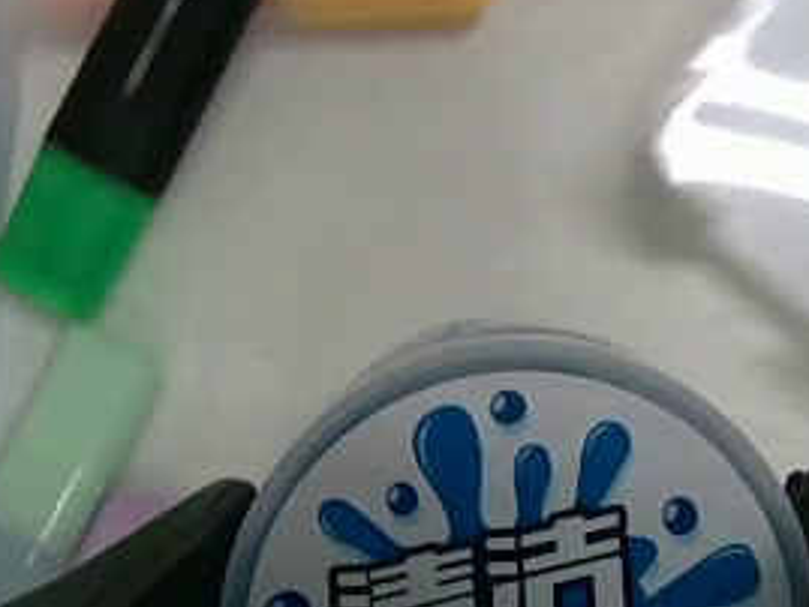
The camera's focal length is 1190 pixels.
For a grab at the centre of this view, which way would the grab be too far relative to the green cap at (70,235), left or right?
right
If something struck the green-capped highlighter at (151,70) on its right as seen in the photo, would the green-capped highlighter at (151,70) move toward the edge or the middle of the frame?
the edge
